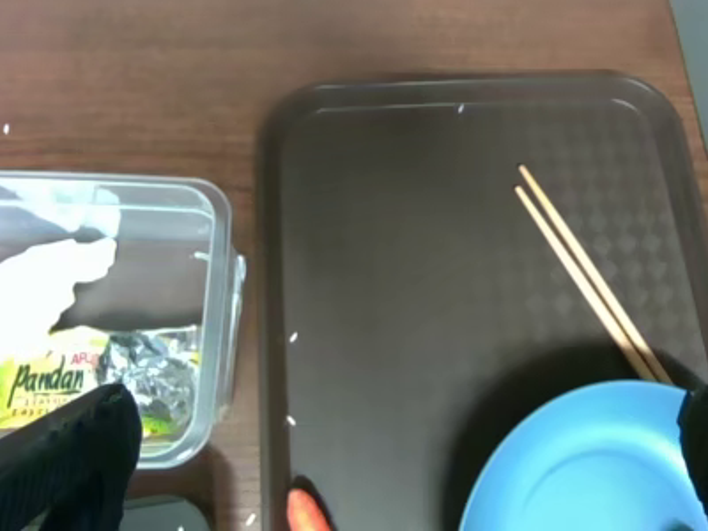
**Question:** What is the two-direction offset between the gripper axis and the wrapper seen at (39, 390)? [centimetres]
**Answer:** 21.5 centimetres to the left / 16.3 centimetres down

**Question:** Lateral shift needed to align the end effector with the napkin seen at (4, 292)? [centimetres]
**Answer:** 23.5 centimetres to the left

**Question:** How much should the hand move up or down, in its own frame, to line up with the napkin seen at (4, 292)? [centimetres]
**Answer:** 11.3 centimetres down

